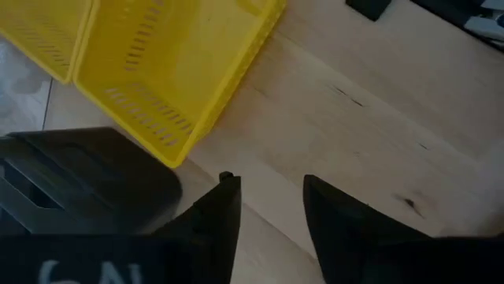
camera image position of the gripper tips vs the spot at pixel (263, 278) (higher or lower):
higher
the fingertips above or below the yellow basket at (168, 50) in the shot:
below
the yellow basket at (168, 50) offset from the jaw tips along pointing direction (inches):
6
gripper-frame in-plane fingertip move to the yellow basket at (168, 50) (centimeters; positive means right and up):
-9, 6
